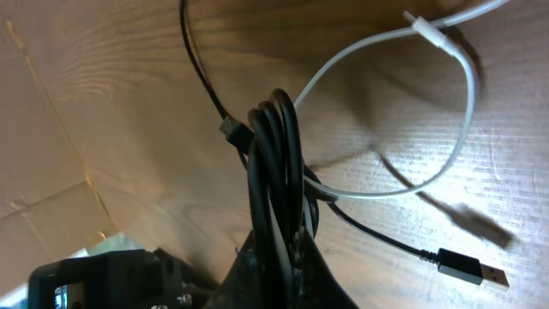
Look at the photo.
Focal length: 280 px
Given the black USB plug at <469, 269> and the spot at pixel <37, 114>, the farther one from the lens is the spot at pixel <37, 114>.
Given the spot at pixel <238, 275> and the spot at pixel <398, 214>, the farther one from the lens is the spot at pixel <398, 214>.
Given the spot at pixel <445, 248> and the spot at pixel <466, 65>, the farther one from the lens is the spot at pixel <445, 248>.
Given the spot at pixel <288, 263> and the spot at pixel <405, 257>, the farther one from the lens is the spot at pixel <405, 257>.
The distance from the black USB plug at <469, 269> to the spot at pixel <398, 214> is 5 centimetres.
